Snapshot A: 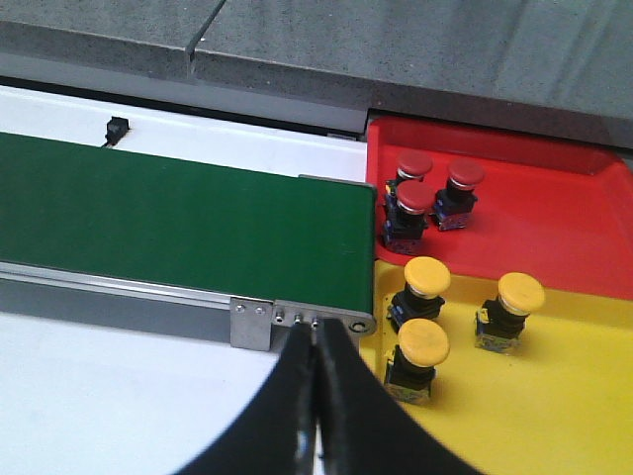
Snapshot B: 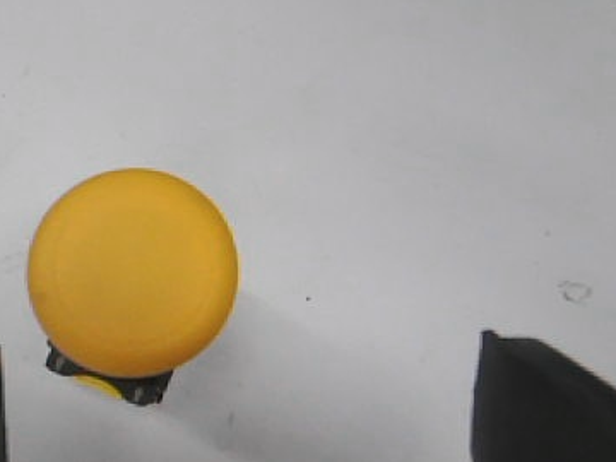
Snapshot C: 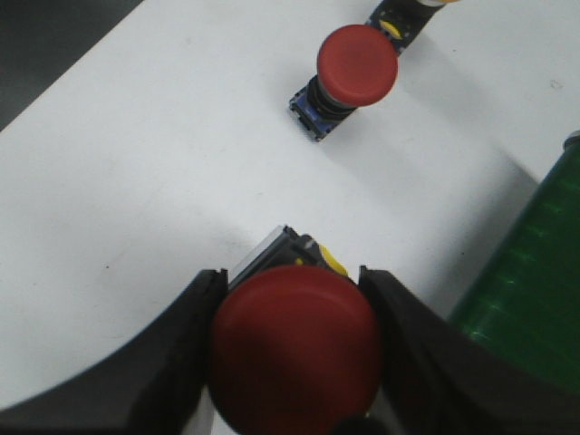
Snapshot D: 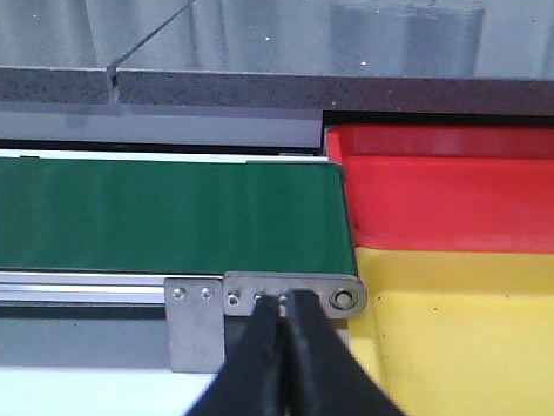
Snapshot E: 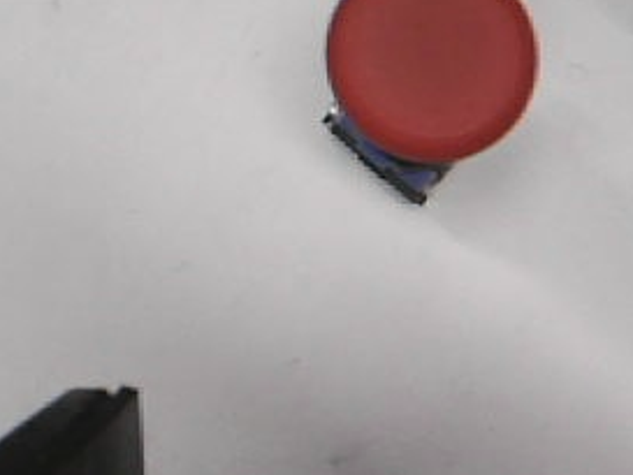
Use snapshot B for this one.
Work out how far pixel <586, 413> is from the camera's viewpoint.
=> 9.4 cm
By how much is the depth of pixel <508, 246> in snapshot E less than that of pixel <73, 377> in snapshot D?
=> 8.1 cm
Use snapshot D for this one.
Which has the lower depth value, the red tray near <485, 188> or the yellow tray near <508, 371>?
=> the yellow tray
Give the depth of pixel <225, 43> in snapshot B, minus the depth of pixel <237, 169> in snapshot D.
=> -19.9 cm
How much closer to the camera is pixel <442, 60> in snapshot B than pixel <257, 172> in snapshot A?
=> 21.1 cm
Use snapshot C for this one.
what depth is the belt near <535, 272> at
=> 21.1 cm
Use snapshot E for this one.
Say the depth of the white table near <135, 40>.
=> 28.1 cm
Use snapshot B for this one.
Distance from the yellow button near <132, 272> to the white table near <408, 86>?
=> 13.3 cm
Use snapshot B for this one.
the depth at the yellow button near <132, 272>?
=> 15.1 cm
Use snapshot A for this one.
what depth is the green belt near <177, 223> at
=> 41.6 cm
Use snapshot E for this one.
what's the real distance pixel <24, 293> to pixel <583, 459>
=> 13.6 cm
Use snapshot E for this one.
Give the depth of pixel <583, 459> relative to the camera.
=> 26.7 cm
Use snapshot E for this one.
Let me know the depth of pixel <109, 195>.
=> 27.8 cm
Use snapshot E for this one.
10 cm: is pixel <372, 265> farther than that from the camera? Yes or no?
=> yes
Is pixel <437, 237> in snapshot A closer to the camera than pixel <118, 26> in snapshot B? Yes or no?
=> no
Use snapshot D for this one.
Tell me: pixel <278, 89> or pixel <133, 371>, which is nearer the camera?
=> pixel <133, 371>
